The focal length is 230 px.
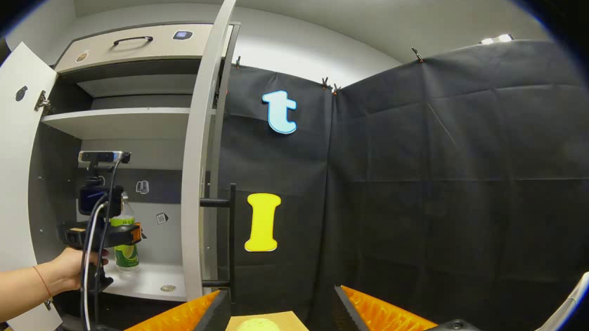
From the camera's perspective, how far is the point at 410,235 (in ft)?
2.479

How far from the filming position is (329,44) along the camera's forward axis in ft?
8.928

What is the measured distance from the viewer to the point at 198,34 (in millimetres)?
454

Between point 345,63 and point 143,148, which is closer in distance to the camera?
point 143,148

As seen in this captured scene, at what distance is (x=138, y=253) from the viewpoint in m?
0.562

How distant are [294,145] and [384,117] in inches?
19.31

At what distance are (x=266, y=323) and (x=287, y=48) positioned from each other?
2808 millimetres

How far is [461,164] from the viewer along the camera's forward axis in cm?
65.5

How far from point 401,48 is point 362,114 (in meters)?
3.498

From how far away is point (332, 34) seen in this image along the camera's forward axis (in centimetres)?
280.6

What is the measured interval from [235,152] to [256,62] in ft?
2.317

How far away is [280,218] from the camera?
3.586ft

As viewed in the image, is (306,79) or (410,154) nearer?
(410,154)

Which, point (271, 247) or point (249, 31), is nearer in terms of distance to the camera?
point (271, 247)

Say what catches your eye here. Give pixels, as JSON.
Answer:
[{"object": "black handle", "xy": [232, 235]}]

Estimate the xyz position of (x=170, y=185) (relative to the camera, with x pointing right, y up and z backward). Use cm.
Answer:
(-40.4, -6.7, -65.5)

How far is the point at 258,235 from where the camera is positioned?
3.380 feet

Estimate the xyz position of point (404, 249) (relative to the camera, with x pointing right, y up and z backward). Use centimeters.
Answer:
(44.2, -35.9, -75.5)
